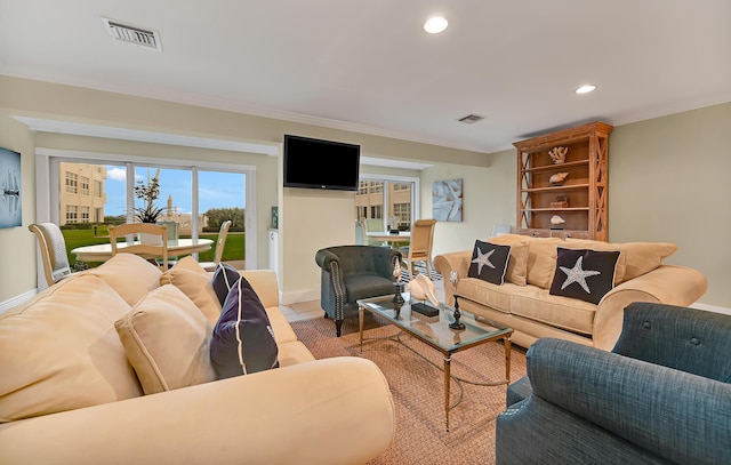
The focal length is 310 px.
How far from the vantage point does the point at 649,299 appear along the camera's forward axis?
178 cm

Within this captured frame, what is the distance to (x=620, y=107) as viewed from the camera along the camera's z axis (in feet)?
11.5

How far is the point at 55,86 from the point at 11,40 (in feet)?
1.93

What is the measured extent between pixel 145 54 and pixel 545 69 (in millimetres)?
3235

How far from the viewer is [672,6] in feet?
5.98

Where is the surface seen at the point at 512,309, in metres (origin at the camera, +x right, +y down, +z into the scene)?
(1.21, 0.63, 2.51)

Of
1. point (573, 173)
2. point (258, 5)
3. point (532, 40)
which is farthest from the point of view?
point (573, 173)

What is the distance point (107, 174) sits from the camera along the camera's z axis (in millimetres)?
4383

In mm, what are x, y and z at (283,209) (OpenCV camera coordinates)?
(-1041, -291, 3893)

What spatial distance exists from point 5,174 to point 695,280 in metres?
6.38

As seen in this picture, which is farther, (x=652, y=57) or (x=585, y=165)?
(x=585, y=165)

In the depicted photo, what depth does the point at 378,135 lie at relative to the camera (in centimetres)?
434

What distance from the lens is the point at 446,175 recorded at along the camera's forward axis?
6551 millimetres

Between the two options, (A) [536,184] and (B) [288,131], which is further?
(A) [536,184]

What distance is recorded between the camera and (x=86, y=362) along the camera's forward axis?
0.73 metres

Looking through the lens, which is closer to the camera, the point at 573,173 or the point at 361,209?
the point at 573,173

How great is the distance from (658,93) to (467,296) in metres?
2.83

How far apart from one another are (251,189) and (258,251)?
1096mm

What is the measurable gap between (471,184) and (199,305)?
551 cm

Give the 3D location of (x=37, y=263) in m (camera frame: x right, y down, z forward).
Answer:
(-4.26, 0.40, 3.96)

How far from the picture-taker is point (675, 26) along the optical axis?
79.4 inches

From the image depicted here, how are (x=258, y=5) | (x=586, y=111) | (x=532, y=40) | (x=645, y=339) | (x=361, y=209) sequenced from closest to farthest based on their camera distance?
(x=645, y=339) < (x=258, y=5) < (x=532, y=40) < (x=586, y=111) < (x=361, y=209)

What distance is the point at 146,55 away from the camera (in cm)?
238
